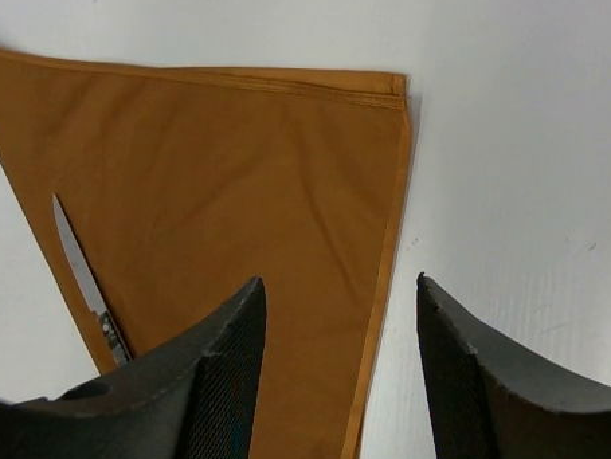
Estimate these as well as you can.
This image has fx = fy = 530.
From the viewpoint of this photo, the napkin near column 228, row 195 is 39.6 centimetres away.
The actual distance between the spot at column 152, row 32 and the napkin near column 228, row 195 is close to 15.7 centimetres.
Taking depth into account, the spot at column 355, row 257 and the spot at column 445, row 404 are 24.9 centimetres apart.
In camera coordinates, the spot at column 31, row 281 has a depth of 49.3 centimetres.
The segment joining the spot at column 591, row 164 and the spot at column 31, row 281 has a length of 46.6 centimetres.
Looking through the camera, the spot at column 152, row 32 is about 43.4 centimetres away.
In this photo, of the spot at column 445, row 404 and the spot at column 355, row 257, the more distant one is the spot at column 355, row 257.
